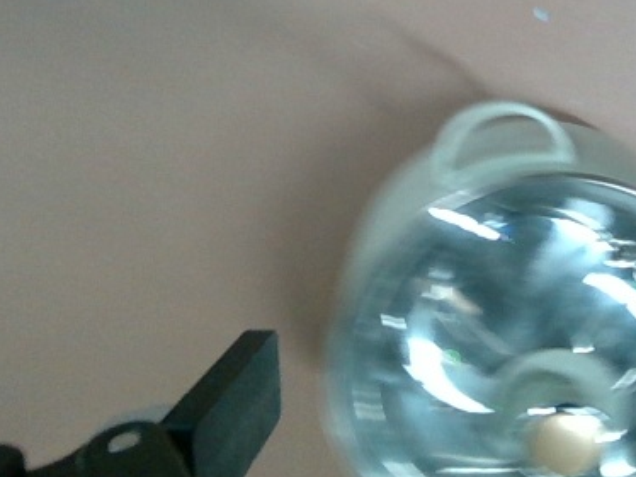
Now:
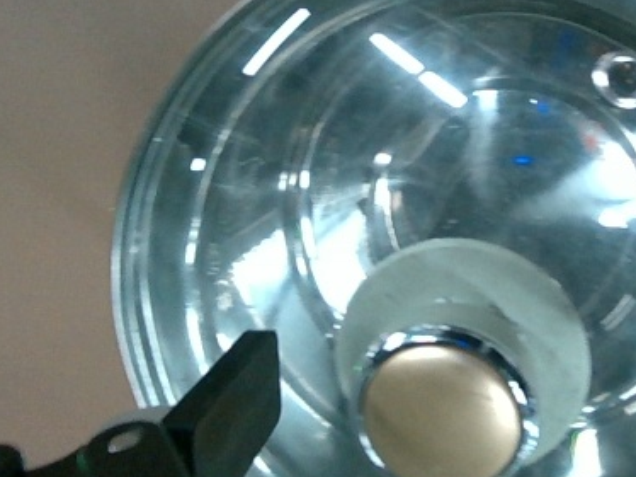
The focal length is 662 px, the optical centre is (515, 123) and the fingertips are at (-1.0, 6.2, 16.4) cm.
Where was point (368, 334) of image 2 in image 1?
[510, 414]
